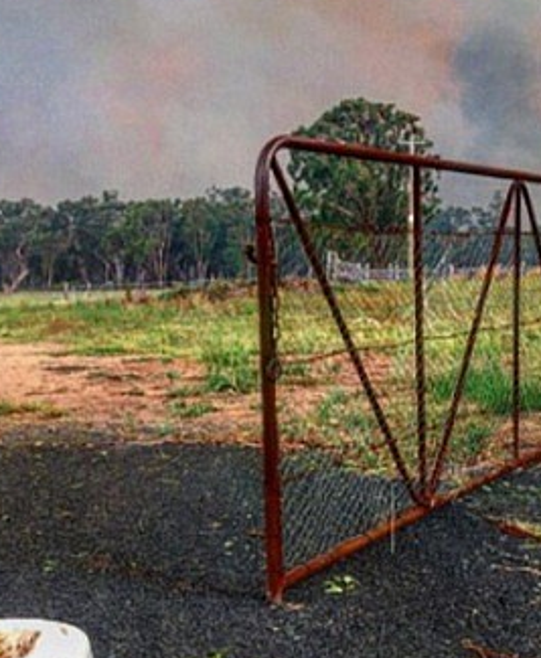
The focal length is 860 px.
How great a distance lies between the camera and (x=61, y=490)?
181 inches

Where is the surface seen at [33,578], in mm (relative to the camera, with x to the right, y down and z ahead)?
(-918, 965, 3279)

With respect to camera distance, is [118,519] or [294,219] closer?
[294,219]

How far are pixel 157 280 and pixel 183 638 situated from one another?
54.6 metres

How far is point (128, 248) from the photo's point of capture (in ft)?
191

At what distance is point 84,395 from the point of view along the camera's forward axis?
8.36 m

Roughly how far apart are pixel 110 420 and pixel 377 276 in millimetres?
3547

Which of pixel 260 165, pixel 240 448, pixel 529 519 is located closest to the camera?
pixel 260 165

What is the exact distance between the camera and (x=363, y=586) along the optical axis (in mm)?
3132

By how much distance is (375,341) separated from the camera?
5621 mm

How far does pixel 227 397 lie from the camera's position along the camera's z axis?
25.7ft

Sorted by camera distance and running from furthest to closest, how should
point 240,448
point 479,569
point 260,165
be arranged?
point 240,448
point 479,569
point 260,165

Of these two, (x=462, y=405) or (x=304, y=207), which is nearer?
(x=304, y=207)

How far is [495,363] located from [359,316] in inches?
75.3

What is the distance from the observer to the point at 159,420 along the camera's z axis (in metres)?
6.79

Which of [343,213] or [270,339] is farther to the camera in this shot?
[343,213]

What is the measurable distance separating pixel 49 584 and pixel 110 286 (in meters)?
52.0

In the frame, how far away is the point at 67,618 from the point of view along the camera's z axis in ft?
9.43

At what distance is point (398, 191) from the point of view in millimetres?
6257

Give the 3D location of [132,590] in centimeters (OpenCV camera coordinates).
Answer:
(-51, 96, 313)

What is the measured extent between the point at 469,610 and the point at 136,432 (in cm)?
377

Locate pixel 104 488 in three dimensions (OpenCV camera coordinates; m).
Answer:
(-0.90, 0.87, 4.63)

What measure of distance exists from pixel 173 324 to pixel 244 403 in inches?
408
